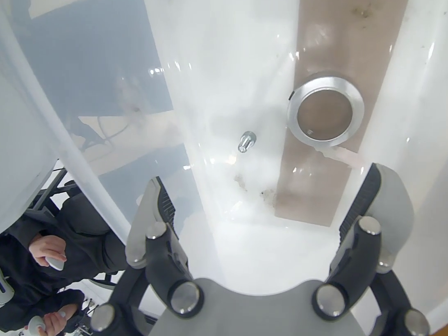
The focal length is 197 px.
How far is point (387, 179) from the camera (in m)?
0.09
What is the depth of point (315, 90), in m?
0.12
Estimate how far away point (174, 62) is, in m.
0.14
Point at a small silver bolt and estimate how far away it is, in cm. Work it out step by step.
Pixel: (246, 140)
Endpoints: (240, 152), (253, 132)
Apparent span = sqrt((253 - 240)^2 + (152 - 132)^2) = 24 px
Actual span ≈ 2.0 cm
Depth = focal length * actual span / apparent span = 197 * 2.0 / 24 = 16.4 cm
